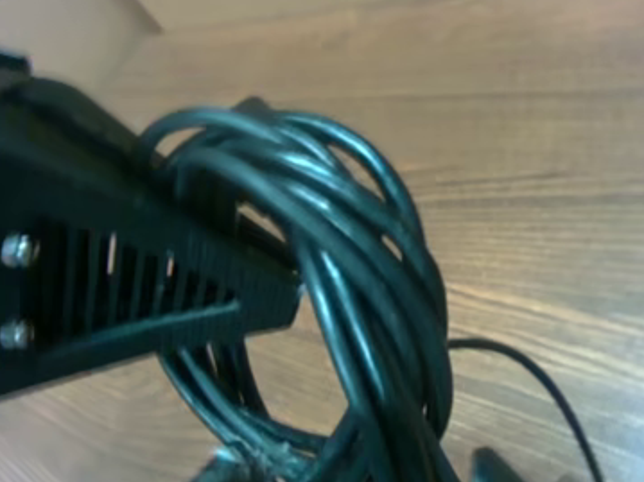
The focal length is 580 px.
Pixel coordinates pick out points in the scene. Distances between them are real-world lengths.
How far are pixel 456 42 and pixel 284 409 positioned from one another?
0.43 metres

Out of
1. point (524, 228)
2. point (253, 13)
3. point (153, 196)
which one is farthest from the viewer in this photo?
point (253, 13)

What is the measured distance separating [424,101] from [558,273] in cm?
26.4

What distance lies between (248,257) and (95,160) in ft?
0.13

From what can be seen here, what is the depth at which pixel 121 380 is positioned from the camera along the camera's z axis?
613 mm

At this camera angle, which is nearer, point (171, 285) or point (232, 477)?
point (232, 477)

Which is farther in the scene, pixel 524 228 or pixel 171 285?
pixel 524 228

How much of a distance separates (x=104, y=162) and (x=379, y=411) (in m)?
0.08

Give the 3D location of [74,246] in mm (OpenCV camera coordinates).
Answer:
(-51, 1, 125)

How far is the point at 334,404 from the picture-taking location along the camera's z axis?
0.46 meters

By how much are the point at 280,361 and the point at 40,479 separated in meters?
0.29

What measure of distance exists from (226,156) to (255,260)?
0.03 m

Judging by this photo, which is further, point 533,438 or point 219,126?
point 533,438

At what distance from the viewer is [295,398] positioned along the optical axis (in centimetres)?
48.9

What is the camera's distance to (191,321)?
138 millimetres

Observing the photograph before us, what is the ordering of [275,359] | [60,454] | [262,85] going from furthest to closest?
[262,85] → [60,454] → [275,359]

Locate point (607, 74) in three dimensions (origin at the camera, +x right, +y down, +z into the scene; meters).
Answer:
(0.258, -0.151, 0.507)

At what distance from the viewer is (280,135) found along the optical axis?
115mm

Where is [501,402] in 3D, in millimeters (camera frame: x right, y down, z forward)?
(126, 114, 396)

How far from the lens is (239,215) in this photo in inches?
5.52

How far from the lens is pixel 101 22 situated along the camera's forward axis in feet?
3.42

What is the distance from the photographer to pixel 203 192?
0.437 feet

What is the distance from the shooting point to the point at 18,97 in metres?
0.13
